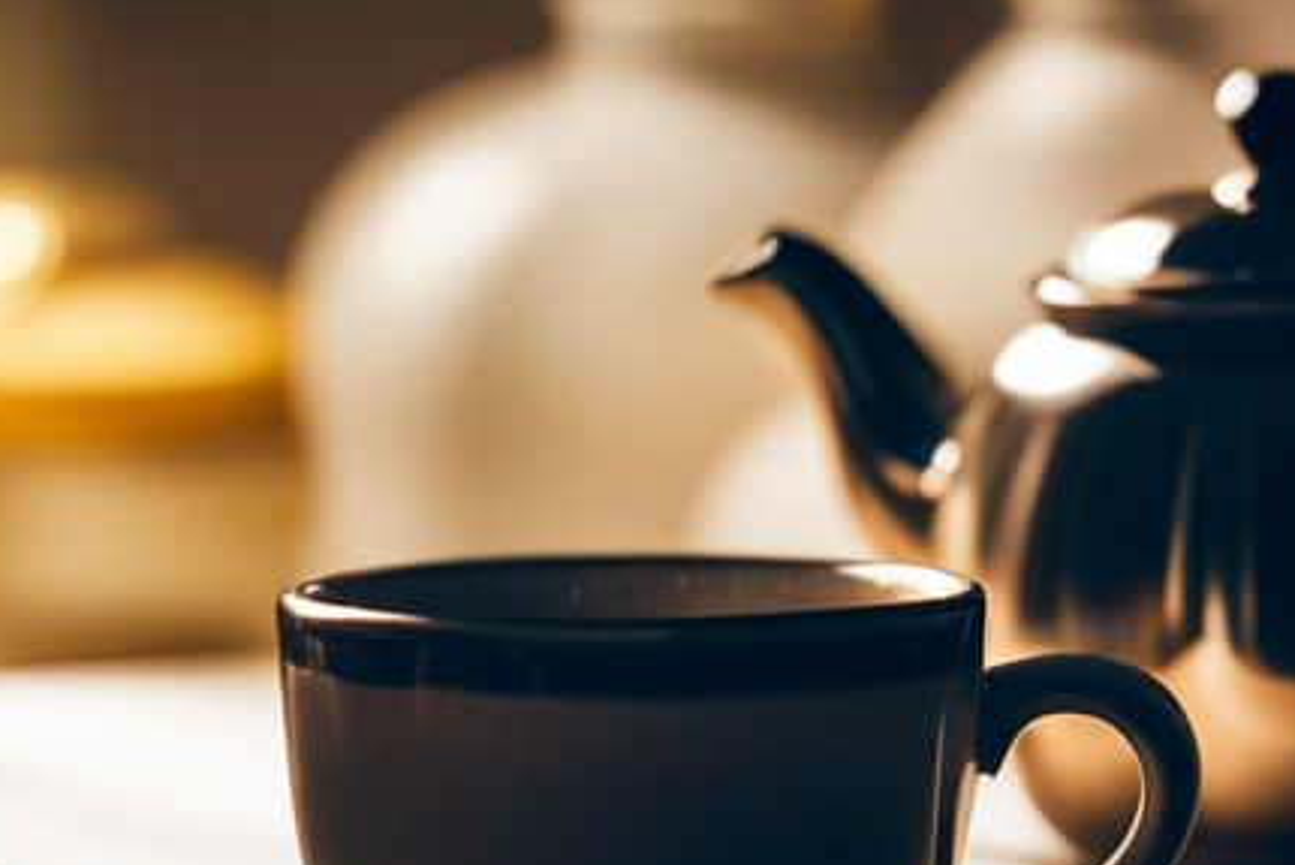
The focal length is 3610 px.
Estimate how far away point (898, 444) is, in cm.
67.0
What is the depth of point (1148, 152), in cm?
93.1
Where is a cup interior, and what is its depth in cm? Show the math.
Location: (630, 589)
Endpoints: (299, 595), (968, 583)
Size in the image = √((968 - 299)² + (595 - 583)²) = 669 px
Physical size ≈ 9.7 cm
Depth = focal length · physical size / size in the image = 3610 · 9.7 / 669 = 52.3 cm
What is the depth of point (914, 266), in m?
0.955
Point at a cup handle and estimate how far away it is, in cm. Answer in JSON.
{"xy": [1136, 848], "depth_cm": 48.8}
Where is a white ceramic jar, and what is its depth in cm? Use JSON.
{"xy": [567, 269], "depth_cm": 110.3}
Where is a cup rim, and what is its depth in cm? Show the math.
Location: (377, 616)
Endpoints: (281, 604), (980, 586)
Size in the image = √((980 - 281)² + (604 - 586)²) = 699 px
Physical size ≈ 9.3 cm
Depth = focal length · physical size / size in the image = 3610 · 9.3 / 699 = 48.0 cm
